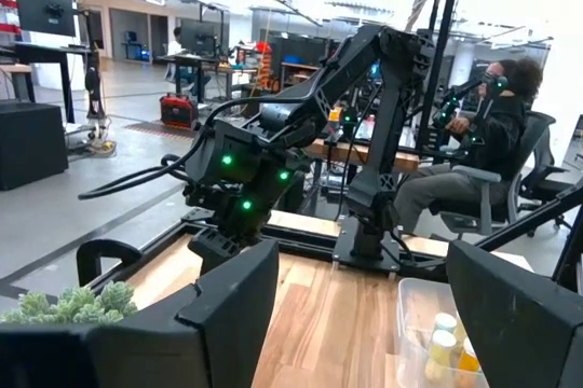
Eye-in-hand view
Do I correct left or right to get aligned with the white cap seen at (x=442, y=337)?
Right.
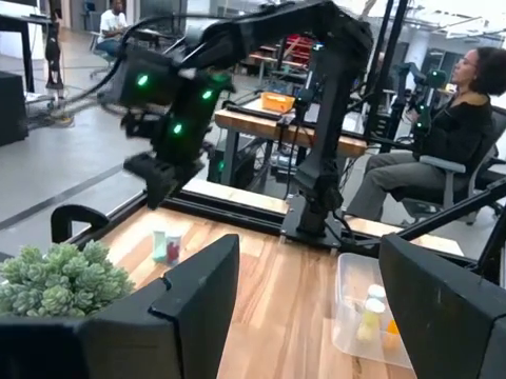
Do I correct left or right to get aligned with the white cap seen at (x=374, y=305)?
Right.
